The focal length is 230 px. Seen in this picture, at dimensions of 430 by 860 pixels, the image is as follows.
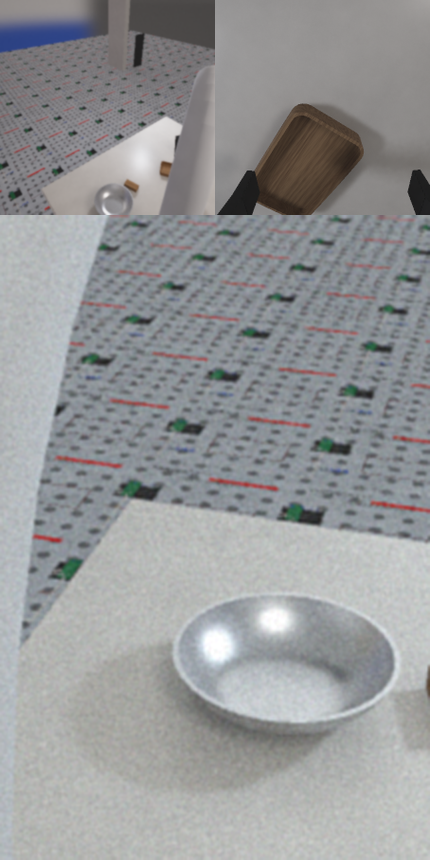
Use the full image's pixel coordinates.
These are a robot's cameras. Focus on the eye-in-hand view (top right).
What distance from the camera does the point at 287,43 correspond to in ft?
0.524

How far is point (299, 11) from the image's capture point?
15.2 cm

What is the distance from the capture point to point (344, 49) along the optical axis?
161 millimetres

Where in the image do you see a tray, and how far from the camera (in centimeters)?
(306, 162), 19.2 centimeters

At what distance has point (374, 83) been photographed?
0.170 m

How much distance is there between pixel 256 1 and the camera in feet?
0.487

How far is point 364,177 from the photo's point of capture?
0.662 ft

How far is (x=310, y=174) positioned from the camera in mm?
197
